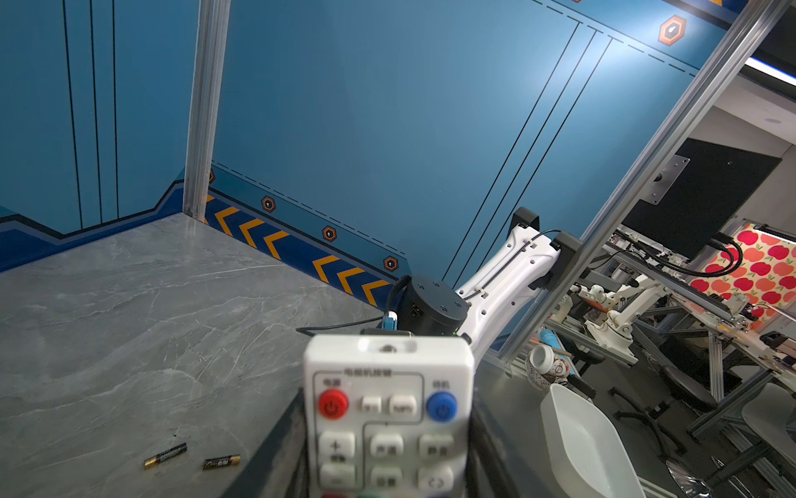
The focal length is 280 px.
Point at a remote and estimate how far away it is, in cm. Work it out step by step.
Location: (388, 388)
Edge pixels: (306, 416), (469, 416)
Size in the image = 469 - 306 = 163 px
Actual size ≈ 4.3 cm
Depth = focal length · actual size / size in the image = 280 · 4.3 / 163 = 7.4 cm
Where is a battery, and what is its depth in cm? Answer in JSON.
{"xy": [225, 460], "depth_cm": 37.8}
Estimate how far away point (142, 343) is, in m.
0.465
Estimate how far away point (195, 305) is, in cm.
56.4
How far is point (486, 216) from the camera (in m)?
0.711
